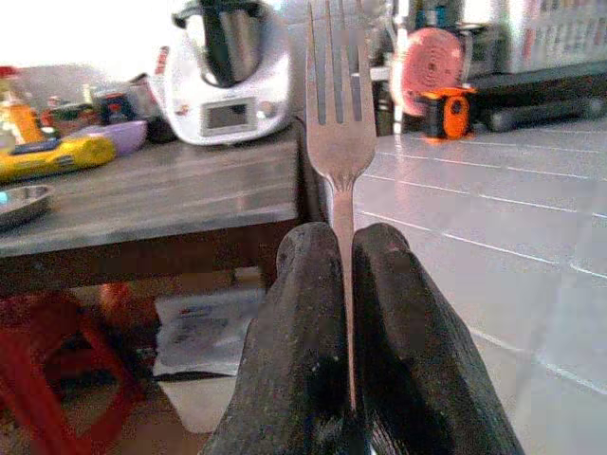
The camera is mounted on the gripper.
What is the distance between the camera and the spot at pixel column 385, row 180? approx. 52.4 centimetres
Which one is less deep in the scene, the spot at pixel column 332, row 282 or the spot at pixel column 469, row 174? the spot at pixel column 332, row 282
Work out how far the spot at pixel column 174, row 92 is from the camera's viewpoint. approx. 87.4 centimetres
